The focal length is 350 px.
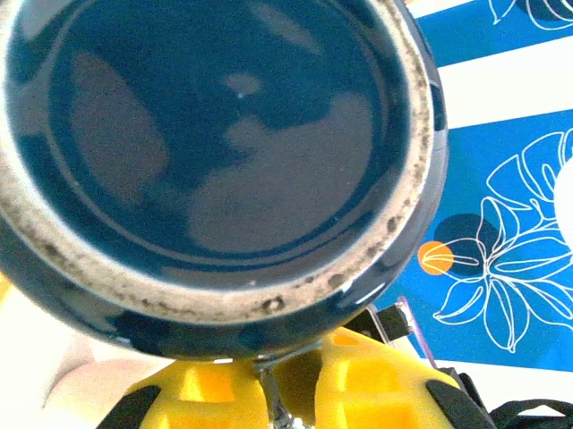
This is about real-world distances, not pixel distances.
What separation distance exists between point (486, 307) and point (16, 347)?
2.133ft

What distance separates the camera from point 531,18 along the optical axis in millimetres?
560

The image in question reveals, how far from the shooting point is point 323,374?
0.220 ft

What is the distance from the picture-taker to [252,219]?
0.060m

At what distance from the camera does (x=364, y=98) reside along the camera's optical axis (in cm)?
6.4

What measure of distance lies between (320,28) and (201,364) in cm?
6.9

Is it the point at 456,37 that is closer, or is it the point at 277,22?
the point at 277,22

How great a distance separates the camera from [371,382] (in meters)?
0.068

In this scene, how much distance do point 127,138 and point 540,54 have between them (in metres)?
0.703

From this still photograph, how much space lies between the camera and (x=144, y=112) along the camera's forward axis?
6.2 centimetres

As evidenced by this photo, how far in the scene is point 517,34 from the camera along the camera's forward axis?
0.569m

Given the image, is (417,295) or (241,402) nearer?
(241,402)

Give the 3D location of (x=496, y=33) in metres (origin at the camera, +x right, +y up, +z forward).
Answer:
(0.350, 0.302, 0.583)

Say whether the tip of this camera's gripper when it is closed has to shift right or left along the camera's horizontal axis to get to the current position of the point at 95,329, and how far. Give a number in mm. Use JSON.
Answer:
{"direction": "left", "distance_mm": 31}

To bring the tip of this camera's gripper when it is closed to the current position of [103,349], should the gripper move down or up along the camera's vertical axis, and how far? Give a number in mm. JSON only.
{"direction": "down", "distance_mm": 92}

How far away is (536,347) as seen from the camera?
0.575 metres

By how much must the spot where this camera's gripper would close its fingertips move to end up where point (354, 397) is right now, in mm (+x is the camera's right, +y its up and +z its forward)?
(10, 4, -35)

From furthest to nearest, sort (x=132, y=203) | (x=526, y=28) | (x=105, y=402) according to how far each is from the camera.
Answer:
(x=526, y=28)
(x=105, y=402)
(x=132, y=203)

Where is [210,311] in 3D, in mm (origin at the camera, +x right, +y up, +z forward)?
(-11, -15, 53)

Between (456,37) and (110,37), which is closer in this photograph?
(110,37)

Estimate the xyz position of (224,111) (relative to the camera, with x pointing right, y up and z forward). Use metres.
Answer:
(-0.011, 0.018, 0.063)

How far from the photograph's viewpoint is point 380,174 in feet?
0.205

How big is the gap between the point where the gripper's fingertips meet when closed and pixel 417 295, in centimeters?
62.1

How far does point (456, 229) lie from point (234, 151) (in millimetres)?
640

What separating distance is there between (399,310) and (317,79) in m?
0.233

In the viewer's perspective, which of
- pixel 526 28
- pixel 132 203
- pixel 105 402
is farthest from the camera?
pixel 526 28

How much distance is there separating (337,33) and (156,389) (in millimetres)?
72
